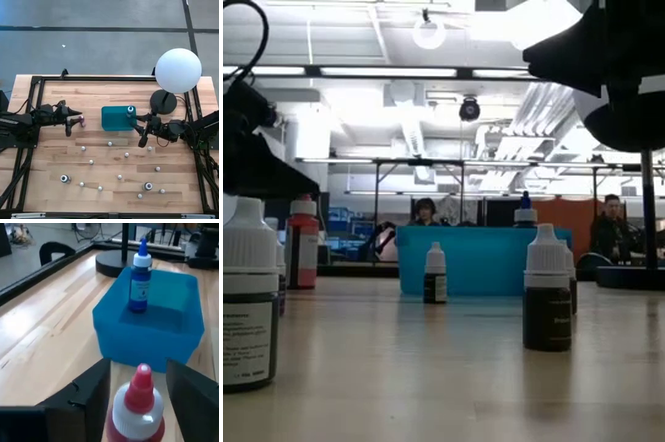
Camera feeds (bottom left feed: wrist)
<question>The red dropper bottle at (137, 409): offset from the fingertips, in the hand frame?</question>
<answer>Left: 3 millimeters; down: 12 millimeters; back: 18 millimeters.</answer>
<question>You're looking through the wrist camera. How would you move to aim straight at the white collar at (134, 421)?</question>
<answer>Left: 5 millimeters; down: 19 millimeters.</answer>
